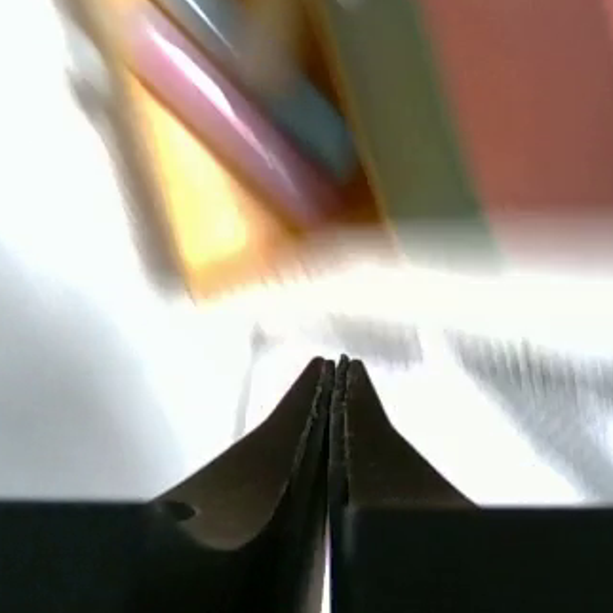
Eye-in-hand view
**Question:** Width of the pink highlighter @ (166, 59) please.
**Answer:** I'd estimate 27 mm.

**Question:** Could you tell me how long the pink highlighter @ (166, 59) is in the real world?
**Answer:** About 112 mm.

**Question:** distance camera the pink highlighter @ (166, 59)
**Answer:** 303 mm from the camera.

